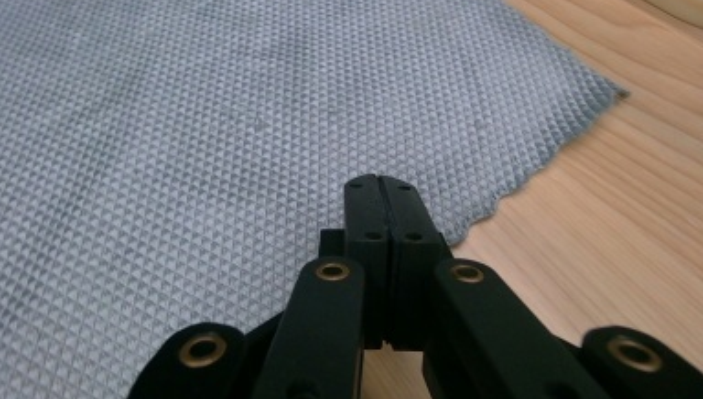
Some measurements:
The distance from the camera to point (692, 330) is 0.103 meters.
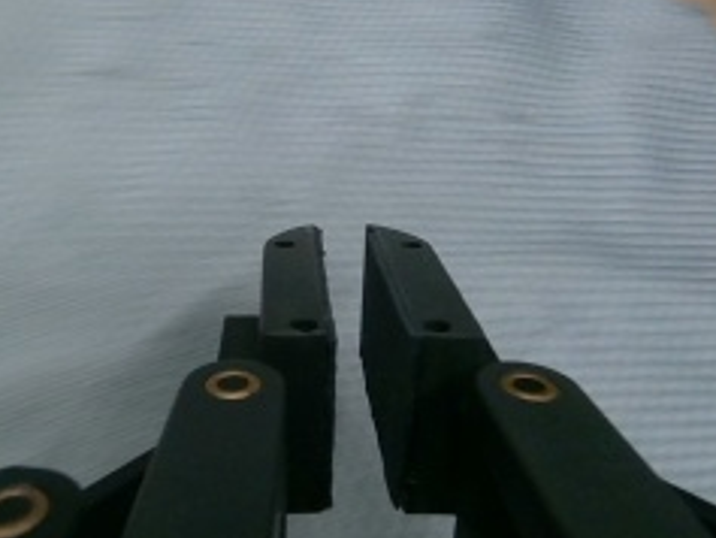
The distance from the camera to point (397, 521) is 0.144 meters.
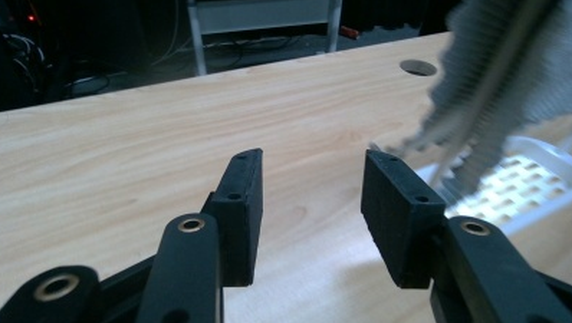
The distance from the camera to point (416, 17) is 2.375 meters.
